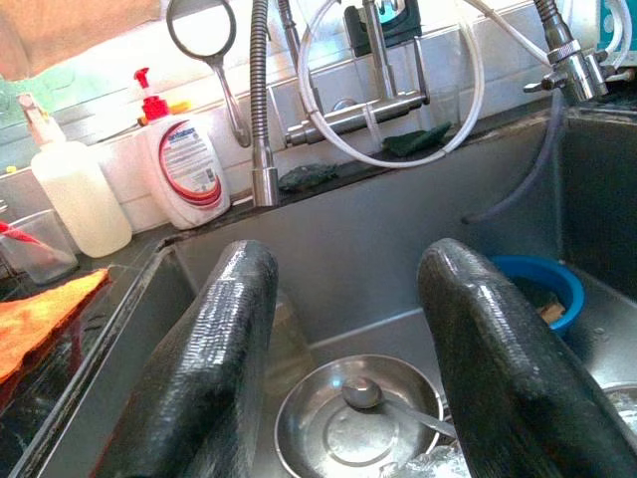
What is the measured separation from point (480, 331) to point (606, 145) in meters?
0.47

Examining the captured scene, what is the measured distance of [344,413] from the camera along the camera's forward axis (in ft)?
1.48

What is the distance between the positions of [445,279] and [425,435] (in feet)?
1.23

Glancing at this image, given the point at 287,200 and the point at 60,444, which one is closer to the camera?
the point at 60,444

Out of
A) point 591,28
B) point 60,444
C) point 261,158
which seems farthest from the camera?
point 591,28

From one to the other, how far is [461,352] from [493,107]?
543 mm

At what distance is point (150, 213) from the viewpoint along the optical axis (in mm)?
537

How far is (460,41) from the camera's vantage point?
50.6cm

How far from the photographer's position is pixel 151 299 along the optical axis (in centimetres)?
39.4

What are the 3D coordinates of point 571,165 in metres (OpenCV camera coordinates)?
(0.314, -0.090, 0.486)

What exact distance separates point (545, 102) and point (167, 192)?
497 mm

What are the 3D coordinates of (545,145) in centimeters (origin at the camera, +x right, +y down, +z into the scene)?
(28.8, -11.7, 49.7)

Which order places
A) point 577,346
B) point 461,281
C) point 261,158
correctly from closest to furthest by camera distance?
point 461,281, point 261,158, point 577,346

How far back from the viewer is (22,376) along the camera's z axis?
295mm

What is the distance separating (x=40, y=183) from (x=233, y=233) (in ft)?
0.77

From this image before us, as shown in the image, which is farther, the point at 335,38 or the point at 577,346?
the point at 335,38

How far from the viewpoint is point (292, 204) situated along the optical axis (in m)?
0.48

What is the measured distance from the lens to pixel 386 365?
469 mm

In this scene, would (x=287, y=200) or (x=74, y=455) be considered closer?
(x=74, y=455)

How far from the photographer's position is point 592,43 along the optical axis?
49.7cm

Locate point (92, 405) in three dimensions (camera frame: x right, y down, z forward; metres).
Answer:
(-0.153, 0.113, 0.263)

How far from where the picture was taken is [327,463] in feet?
1.35

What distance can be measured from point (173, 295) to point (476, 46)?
48.3cm
